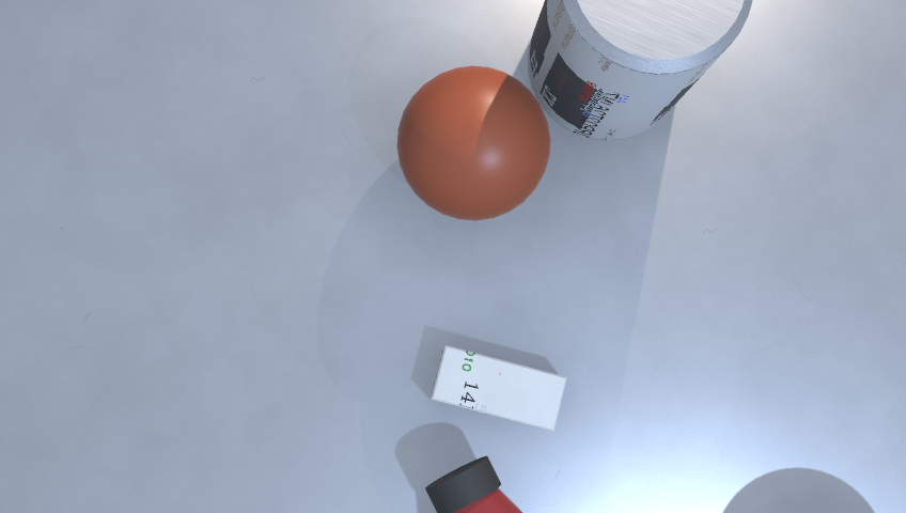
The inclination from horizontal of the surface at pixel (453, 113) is 22 deg.
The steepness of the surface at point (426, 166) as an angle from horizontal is 51 deg.
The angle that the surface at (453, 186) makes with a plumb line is 40 deg.
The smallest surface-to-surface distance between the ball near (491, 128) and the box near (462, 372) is 5.5 centimeters.
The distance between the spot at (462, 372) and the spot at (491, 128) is 10.8 centimeters.
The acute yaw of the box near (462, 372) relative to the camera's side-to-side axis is 15 deg.
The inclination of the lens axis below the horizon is 82 deg.
